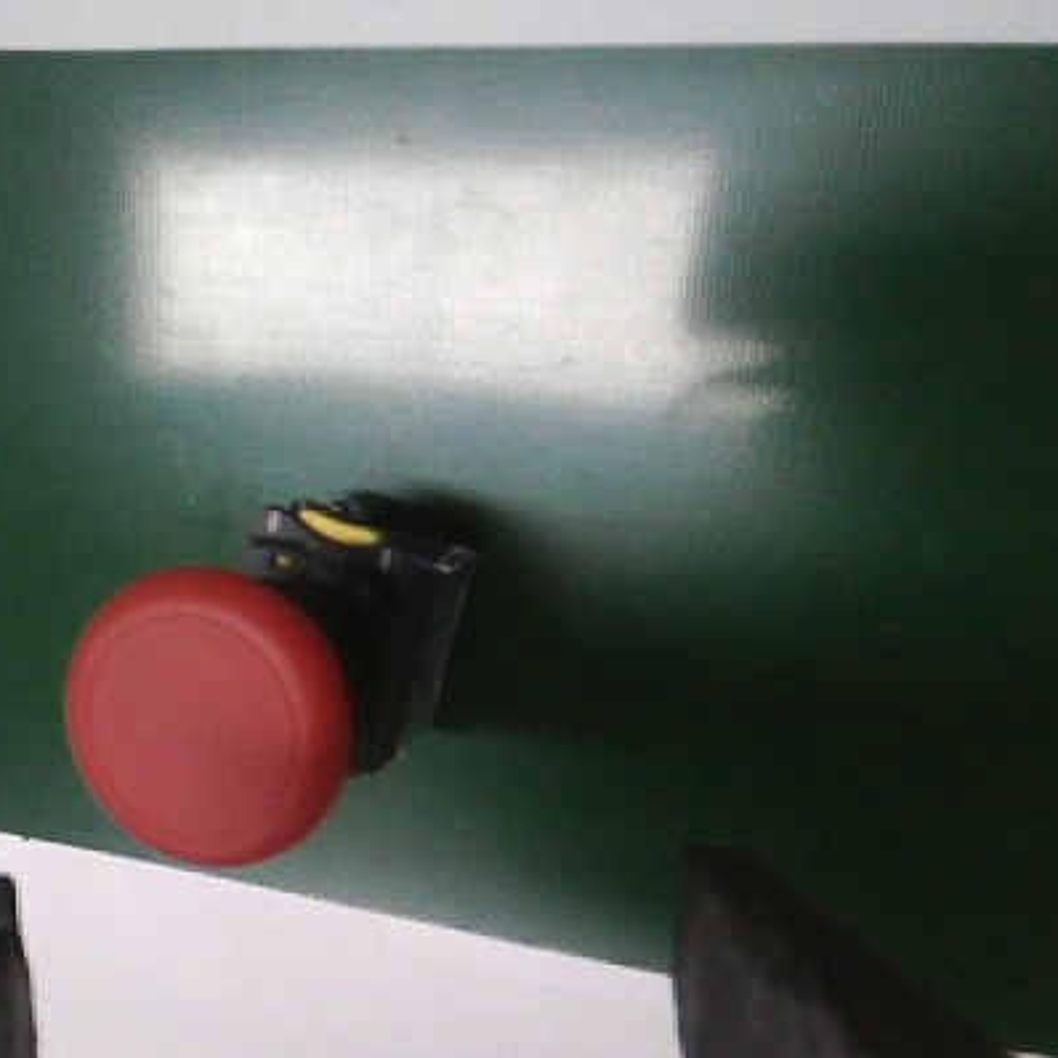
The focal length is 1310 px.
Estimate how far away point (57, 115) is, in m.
0.231
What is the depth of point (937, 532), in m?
0.195
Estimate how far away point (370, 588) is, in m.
0.188
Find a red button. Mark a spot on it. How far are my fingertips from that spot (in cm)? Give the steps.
Where the fingertips would meet: pixel (373, 966), depth ≈ 11.7 cm
Red button: pixel (208, 716), depth ≈ 17.0 cm
Forward = object depth - fingertip depth = 17.0 - 11.7 = 5.3 cm
Right of the fingertips ≈ -2.0 cm
Down from the fingertips ≈ -1.8 cm
Straight-line distance = sqrt(forward^2 + right^2 + down^2) = sqrt(5.3^2 + (-2.0)^2 + (-1.8)^2) = 5.9 cm
